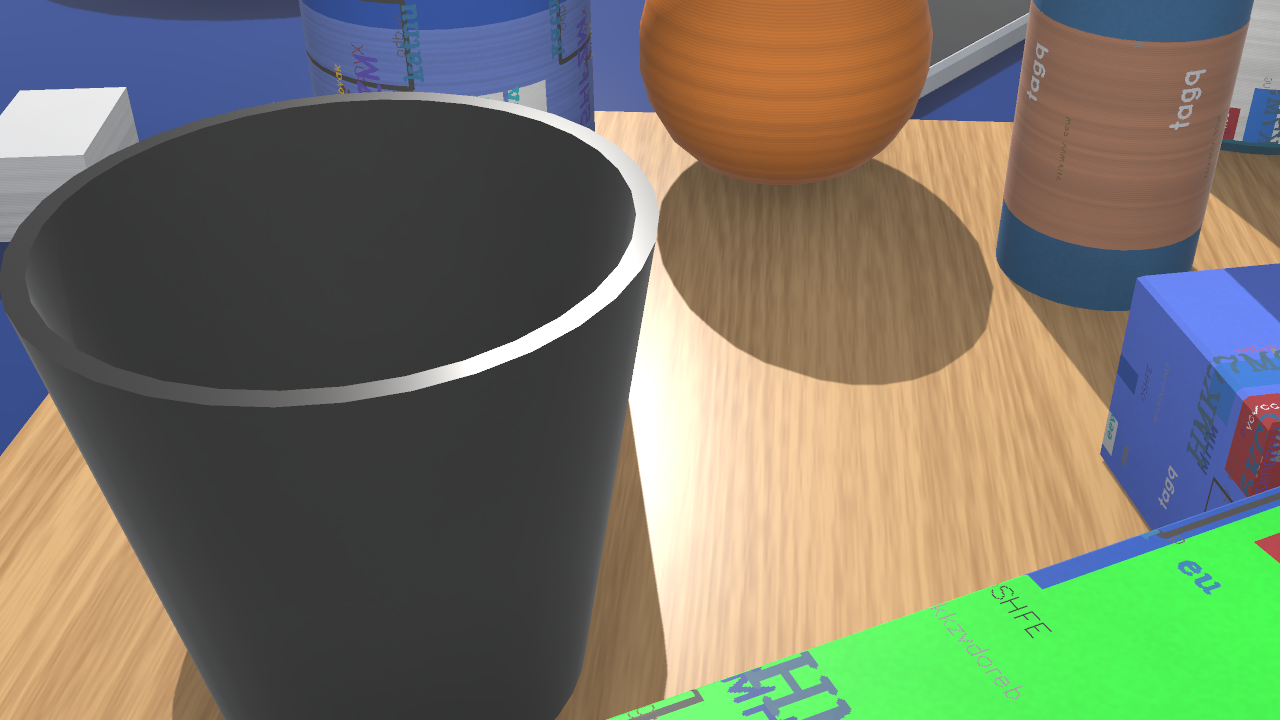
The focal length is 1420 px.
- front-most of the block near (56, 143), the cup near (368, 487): The cup
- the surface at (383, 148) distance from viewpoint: 21.7 cm
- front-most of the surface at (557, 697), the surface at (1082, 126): The surface at (557, 697)
